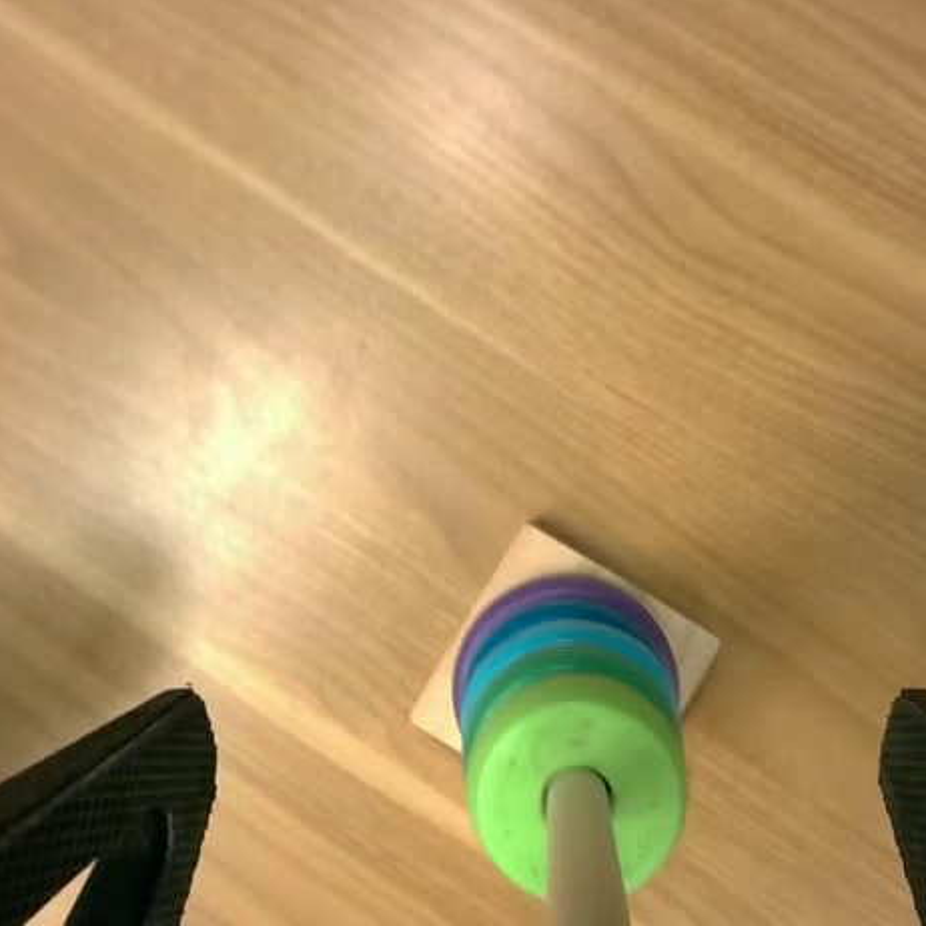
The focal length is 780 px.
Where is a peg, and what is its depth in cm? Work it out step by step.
Position in the image: (582, 846)
Endpoints: (550, 856), (614, 845)
Size in pixels = √((614 - 550)² + (856 - 845)²) = 65 px
True size ≈ 1.2 cm
Distance = focal length · true size / size in pixels = 780 · 1.2 / 65 = 14.4 cm
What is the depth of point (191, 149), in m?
0.300
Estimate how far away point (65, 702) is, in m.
0.300
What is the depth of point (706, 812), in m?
0.299
